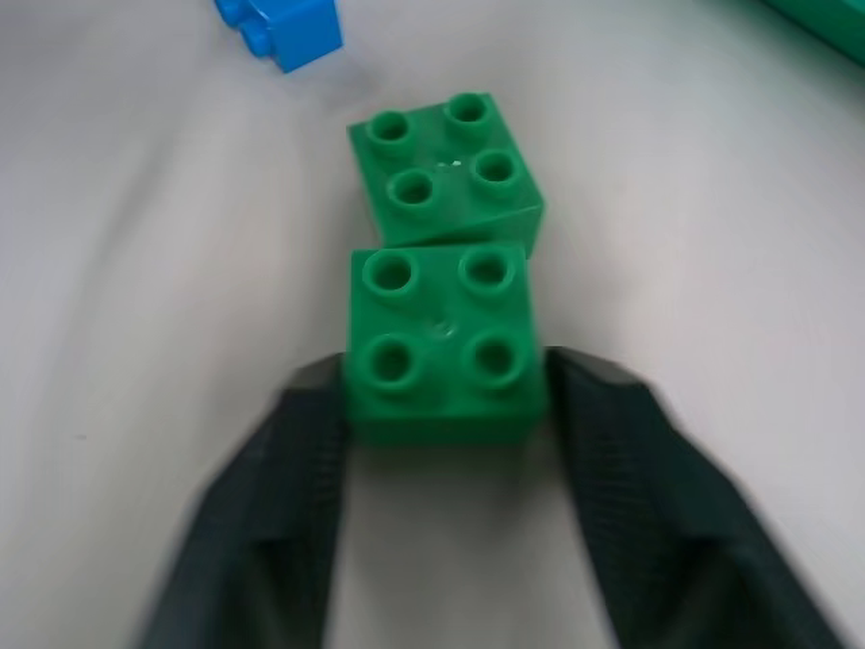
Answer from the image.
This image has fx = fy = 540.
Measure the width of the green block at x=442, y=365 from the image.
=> 1.2 in
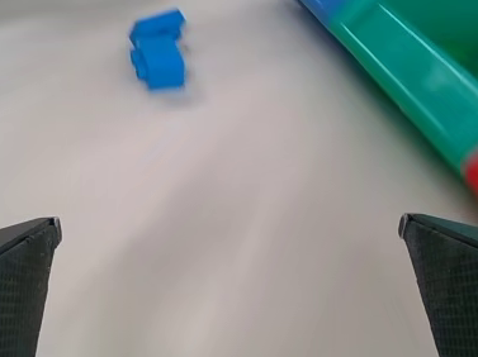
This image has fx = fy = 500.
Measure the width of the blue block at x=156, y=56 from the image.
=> 1.0 in
